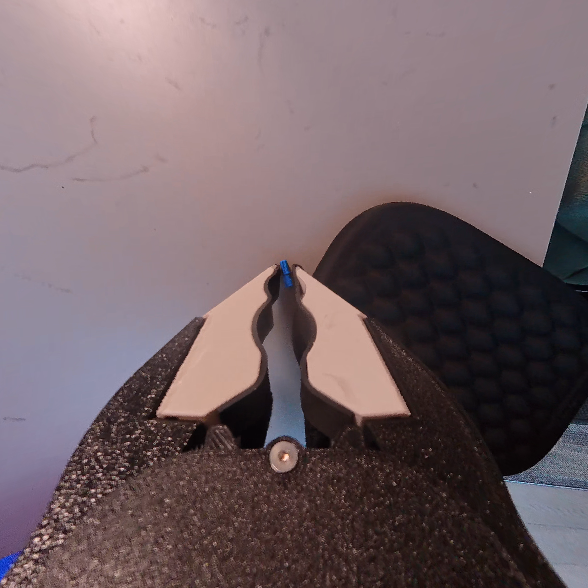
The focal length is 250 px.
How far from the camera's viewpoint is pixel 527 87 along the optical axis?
0.480ft

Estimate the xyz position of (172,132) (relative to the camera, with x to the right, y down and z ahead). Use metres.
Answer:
(-0.068, -0.090, 0.142)

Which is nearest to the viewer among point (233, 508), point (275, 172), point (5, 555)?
point (233, 508)

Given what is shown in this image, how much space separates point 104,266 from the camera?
14.9 cm

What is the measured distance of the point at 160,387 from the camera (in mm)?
69

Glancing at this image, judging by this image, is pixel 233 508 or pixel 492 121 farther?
pixel 492 121

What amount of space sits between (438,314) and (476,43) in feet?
0.494

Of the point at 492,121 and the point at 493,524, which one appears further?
the point at 492,121

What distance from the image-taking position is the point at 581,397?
151 mm

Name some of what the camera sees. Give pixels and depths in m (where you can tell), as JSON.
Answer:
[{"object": "small blue plastic pin", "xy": [285, 276]}, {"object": "grey table", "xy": [152, 126], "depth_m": 0.141}]

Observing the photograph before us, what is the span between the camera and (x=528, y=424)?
0.150m

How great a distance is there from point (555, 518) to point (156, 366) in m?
1.740

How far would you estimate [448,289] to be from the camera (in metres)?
0.139

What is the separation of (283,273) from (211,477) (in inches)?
4.49

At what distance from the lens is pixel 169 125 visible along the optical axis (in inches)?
5.56

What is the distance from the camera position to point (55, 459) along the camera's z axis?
0.161m

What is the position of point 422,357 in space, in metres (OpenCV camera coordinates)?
(0.072, 0.036, 0.142)

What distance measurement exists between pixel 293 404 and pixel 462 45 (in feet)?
0.754
